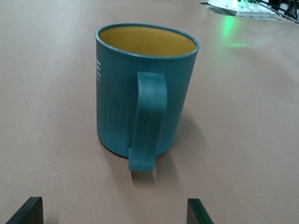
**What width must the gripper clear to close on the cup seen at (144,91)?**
about 0.070 m

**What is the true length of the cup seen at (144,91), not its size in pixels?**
about 0.118 m

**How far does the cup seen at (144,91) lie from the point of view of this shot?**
about 0.149 m

